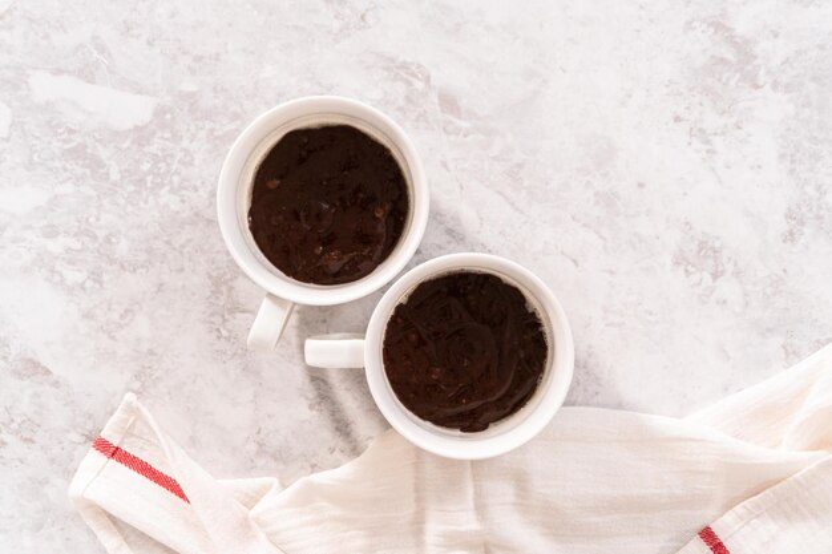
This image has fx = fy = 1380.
How far is the mug handle near x=335, y=351 from where the picture was taken? No need to be exact. Reply in plain English. The mug handle near x=335, y=351 appears at a camera distance of 0.65 m.
Distance of the mug rim near x=233, y=189 from camera < 0.36 m? No
the depth at the point at x=20, y=178? No need to be exact. Reply in plain English. Measured from the camera, the point at x=20, y=178 is 0.71 m away.
How far from the camera would you say the white ceramic mug near x=440, y=435 is? No need to be exact. Reply in plain English. The white ceramic mug near x=440, y=435 is at a depth of 0.67 m.
Where along the depth axis is the chocolate cake batter near x=464, y=351, counting from the camera? No need to be exact. Reply in plain English. The chocolate cake batter near x=464, y=351 lies at roughly 0.66 m from the camera.
What's the distance to the point at x=633, y=235 from the camera position? No need to be exact. Reply in plain English. The camera sees the point at x=633, y=235 at a depth of 0.70 m.
Estimate how far the mug rim near x=233, y=189 lies from the chocolate cake batter near x=464, y=351 in the physical scene. No need to be exact. Reply in plain English. distance from the chocolate cake batter near x=464, y=351 to the mug rim near x=233, y=189 is roughly 0.13 m
Could you estimate how far the point at x=172, y=12 is from the camera? No need to be exact. Reply in plain English. The range from the camera to the point at x=172, y=12 is 0.70 m.
